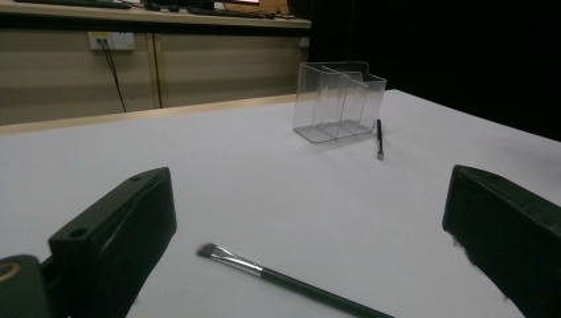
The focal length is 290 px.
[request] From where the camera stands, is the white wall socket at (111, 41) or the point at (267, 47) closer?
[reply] The white wall socket at (111, 41).
